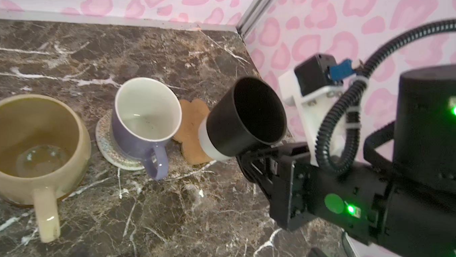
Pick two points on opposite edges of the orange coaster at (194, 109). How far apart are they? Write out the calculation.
Actual span: about 11.6 cm
Opposite edges: (190, 102), (193, 164)
Apparent span = sqrt((193 - 190)^2 + (164 - 102)^2) = 62 px
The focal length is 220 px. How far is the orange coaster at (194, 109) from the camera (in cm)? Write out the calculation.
Depth = focal length * actual span / apparent span = 220 * 11.6 / 62 = 41.2 cm
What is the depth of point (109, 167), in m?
0.327
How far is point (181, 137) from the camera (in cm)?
39.3
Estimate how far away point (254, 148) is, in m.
0.276
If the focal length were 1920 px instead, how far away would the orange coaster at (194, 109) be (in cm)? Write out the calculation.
Depth = focal length * actual span / apparent span = 1920 * 11.6 / 62 = 359.2 cm
